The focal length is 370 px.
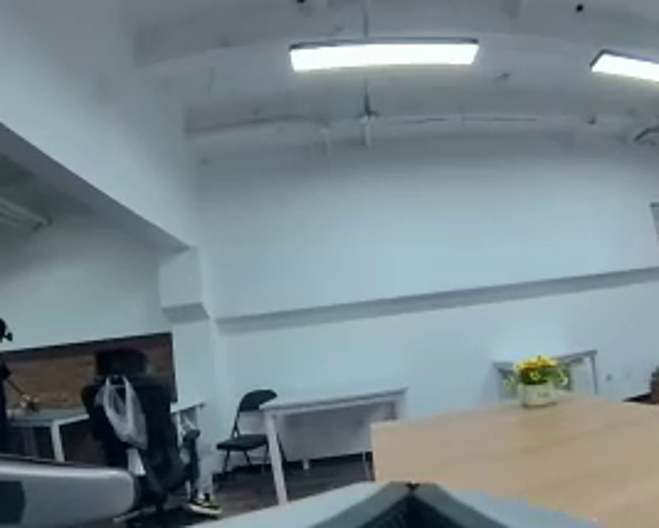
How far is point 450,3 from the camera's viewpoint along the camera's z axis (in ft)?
7.77

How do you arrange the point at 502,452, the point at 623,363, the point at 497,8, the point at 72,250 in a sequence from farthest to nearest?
the point at 72,250, the point at 623,363, the point at 497,8, the point at 502,452

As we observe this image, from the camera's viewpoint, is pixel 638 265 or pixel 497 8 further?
pixel 638 265

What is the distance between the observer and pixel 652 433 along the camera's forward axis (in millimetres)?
554

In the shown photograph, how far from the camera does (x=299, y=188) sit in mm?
3583

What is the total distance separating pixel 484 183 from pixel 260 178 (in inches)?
86.22

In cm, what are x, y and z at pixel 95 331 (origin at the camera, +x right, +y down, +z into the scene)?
(-231.9, 61.5, 347.4)

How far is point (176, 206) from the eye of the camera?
316.8cm

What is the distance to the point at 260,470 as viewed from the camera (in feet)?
10.38

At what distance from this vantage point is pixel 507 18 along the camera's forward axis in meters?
2.31

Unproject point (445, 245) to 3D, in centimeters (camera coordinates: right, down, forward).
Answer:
(106.2, -18.2, 331.4)

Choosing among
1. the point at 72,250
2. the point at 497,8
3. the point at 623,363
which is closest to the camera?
the point at 497,8

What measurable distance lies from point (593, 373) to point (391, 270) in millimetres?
2069

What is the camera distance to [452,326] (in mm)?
3225

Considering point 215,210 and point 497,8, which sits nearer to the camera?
point 497,8

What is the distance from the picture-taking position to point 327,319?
337.5 centimetres

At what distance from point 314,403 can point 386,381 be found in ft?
3.19

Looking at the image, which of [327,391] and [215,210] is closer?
[327,391]

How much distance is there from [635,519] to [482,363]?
10.003 ft

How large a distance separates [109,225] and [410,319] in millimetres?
3155

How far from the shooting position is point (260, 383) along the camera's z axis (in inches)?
130.94

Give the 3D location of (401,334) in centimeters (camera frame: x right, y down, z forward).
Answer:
(63.6, 63.8, 326.8)

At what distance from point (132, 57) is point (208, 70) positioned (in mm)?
595
